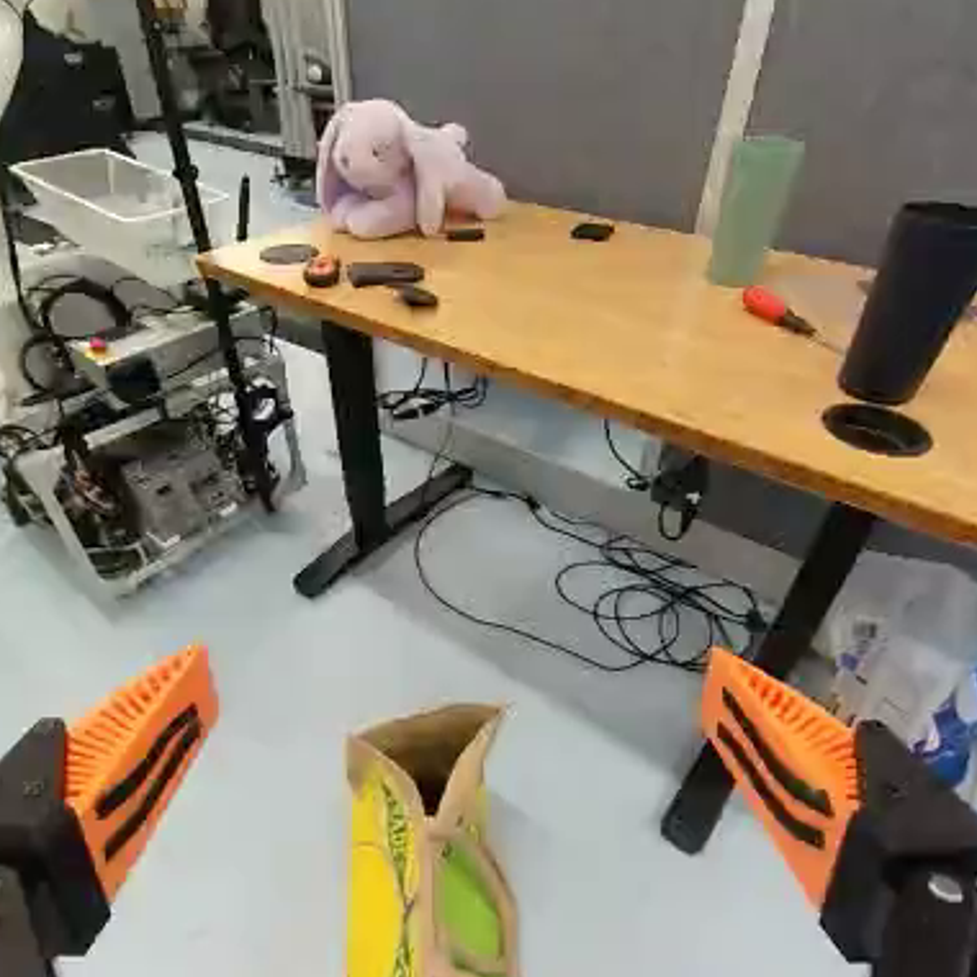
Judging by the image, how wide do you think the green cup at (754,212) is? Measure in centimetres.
8.2cm wide.
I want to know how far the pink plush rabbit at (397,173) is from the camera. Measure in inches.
About 37.4in from the camera.
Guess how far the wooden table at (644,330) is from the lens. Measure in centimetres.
Somewhere near 73.0cm.
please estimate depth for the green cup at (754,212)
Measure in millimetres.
Maybe 784mm.
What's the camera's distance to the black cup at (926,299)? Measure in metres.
I'd estimate 0.534m.
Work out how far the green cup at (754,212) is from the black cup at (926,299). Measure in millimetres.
About 326mm.
